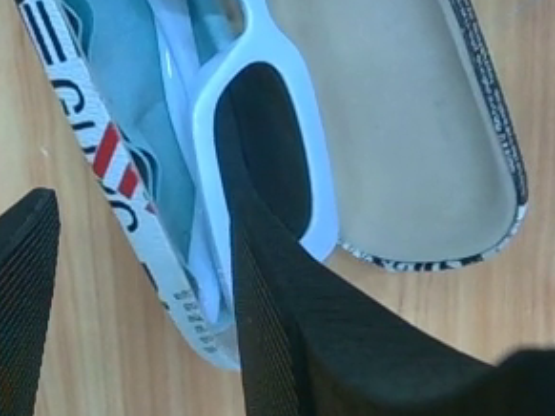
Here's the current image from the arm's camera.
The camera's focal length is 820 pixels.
> Tell me how far into the scene the surface at x=170, y=336 sits, measured from the camera.
about 24.3 centimetres
> Please tell me the depth of the surface at x=361, y=50 as seen from the camera.
about 20.5 centimetres
> Let me check the distance from the surface at x=319, y=231 to the surface at x=121, y=115.
about 6.2 centimetres
> When you look at this picture and think about how far things are from the camera, which would you say is nearer, the surface at x=542, y=277 or the surface at x=79, y=126?
the surface at x=79, y=126
> Camera distance of the surface at x=319, y=231?
about 21.3 centimetres
